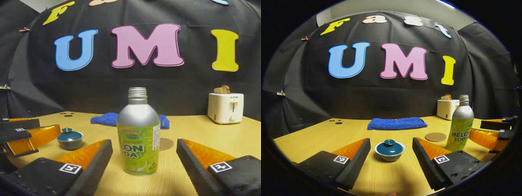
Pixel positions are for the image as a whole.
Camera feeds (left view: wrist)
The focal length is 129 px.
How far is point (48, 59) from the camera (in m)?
0.636
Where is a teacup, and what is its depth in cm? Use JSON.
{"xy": [70, 139], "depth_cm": 27.2}
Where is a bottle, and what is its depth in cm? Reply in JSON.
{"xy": [138, 135], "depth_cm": 16.6}
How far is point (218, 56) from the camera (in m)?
0.564
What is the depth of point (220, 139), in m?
0.332
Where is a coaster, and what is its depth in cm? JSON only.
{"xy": [167, 143], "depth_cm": 34.7}
